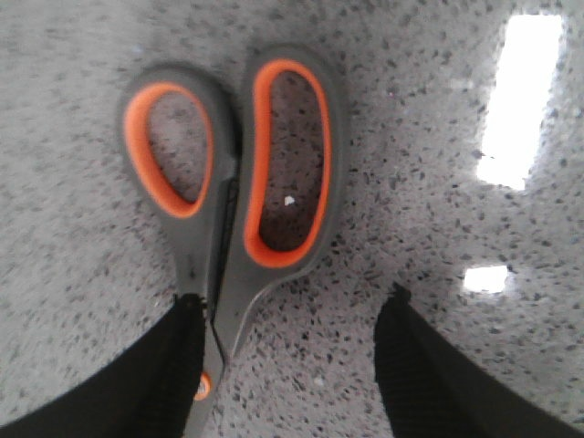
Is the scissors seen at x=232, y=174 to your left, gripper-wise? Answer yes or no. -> yes
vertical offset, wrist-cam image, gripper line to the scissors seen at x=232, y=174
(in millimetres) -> up by 29 millimeters
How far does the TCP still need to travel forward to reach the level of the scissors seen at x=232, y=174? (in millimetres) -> 42 millimeters
